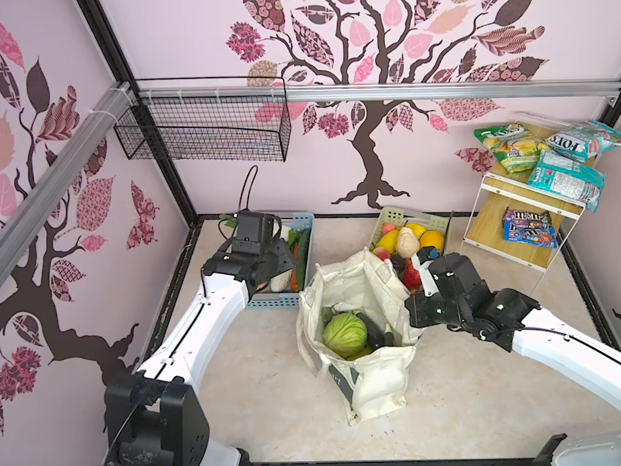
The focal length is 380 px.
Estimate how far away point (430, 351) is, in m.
0.947
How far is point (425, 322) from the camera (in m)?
0.707
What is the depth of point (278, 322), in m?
0.980
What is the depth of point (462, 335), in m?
0.973
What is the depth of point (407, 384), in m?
0.772
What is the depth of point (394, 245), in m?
1.091
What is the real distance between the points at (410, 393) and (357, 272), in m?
0.305
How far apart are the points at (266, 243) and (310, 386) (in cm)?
39.8
